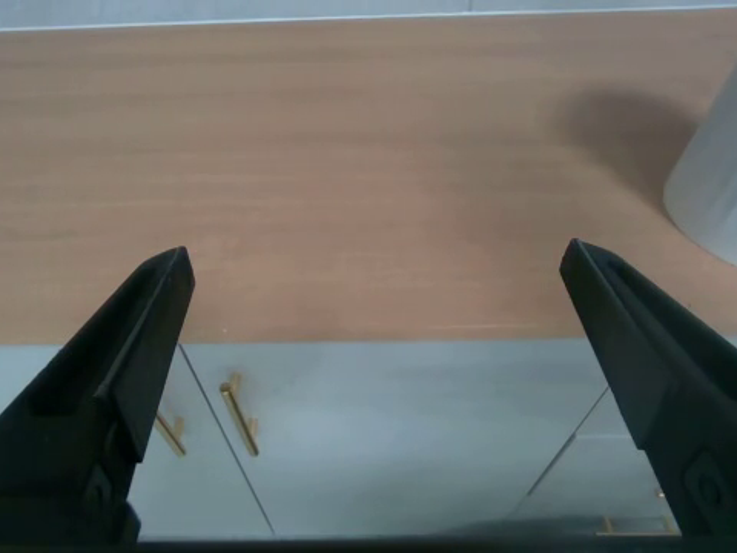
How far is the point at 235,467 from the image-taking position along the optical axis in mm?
684

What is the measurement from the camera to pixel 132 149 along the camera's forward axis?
20.76 inches

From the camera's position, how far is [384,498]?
82.2 centimetres

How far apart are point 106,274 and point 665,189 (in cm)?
52.6

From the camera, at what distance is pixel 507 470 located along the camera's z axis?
72.2 cm

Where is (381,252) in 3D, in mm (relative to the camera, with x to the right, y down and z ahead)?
(11, -21, 433)

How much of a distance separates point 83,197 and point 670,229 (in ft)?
1.845

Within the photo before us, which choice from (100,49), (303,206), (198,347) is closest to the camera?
(198,347)

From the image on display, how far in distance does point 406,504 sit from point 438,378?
45.2 centimetres

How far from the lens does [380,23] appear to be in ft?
2.512

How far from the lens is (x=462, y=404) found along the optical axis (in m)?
0.525

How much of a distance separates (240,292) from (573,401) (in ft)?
1.202

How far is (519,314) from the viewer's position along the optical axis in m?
0.393

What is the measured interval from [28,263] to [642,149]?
0.628m

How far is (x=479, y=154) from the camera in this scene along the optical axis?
0.537 meters

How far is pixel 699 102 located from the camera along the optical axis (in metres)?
0.627

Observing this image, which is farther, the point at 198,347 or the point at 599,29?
the point at 599,29

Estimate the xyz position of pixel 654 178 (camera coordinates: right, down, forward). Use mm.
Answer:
(294, -100, 519)

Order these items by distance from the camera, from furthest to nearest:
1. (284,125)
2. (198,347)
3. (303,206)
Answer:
1. (284,125)
2. (303,206)
3. (198,347)

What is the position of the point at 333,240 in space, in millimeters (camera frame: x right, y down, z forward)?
(-31, -32, 441)

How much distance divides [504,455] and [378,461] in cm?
16.9

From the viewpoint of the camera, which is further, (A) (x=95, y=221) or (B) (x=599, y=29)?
(B) (x=599, y=29)

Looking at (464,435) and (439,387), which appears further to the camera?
(464,435)
